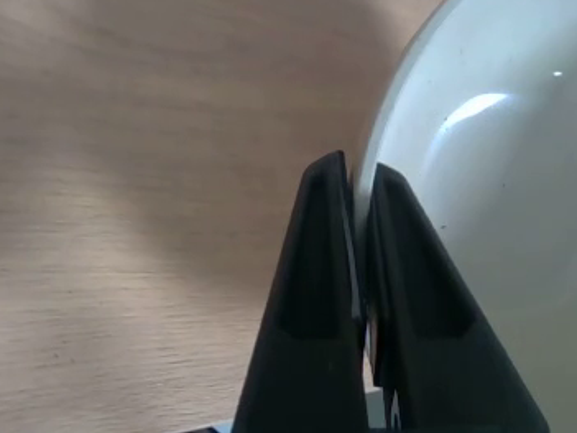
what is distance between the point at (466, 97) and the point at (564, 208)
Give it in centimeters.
approx. 5cm
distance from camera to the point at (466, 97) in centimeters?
approx. 15cm
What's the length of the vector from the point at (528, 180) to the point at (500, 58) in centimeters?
approx. 4cm
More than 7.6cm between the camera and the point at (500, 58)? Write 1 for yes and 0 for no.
1
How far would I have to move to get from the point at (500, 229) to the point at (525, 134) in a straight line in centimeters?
approx. 3cm
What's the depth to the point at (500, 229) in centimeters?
approx. 16cm
